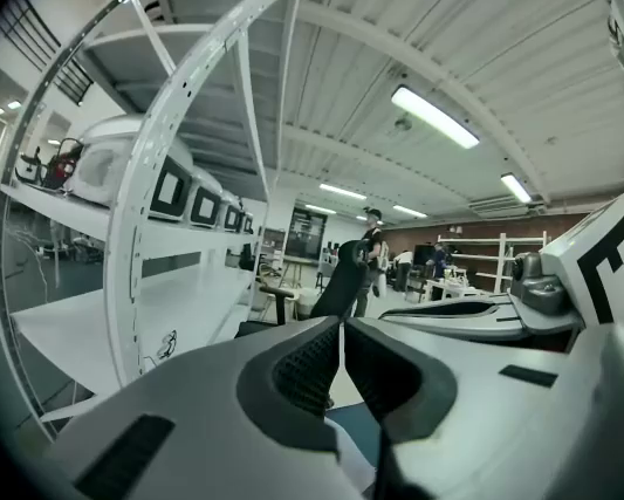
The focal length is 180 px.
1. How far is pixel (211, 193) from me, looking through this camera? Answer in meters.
0.731 meters.
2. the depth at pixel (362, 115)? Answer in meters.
1.902 meters.
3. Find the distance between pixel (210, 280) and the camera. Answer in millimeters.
1313 millimeters.
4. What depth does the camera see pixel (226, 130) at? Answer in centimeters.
60.9 centimeters.
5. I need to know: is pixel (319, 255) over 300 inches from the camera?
No.
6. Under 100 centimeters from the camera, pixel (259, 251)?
No.
